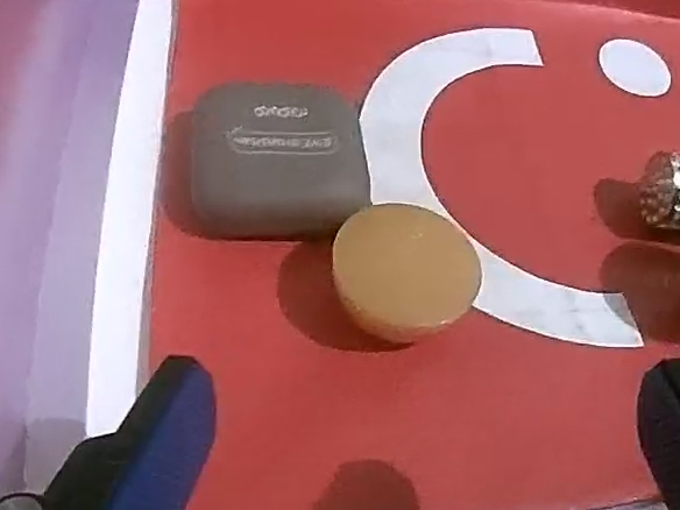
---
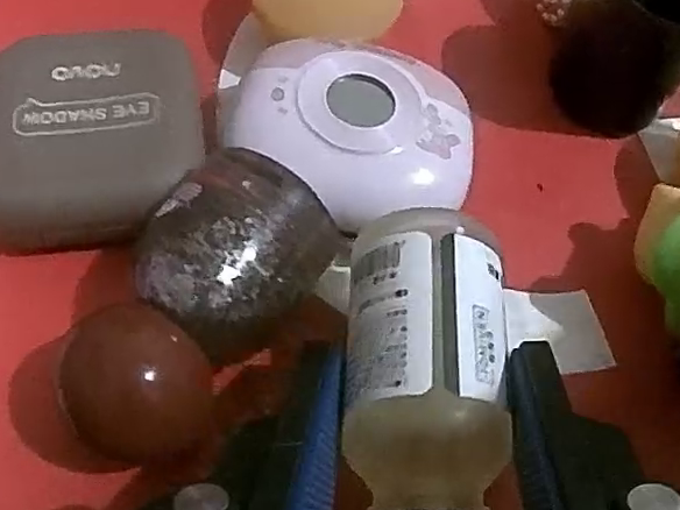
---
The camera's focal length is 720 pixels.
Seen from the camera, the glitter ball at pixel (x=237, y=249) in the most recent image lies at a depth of 11.4cm.
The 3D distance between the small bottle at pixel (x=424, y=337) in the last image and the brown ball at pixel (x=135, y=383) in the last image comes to 4.6cm.
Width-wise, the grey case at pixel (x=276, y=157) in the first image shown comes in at 4.9cm.
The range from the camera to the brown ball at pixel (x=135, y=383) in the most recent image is 10.1cm.
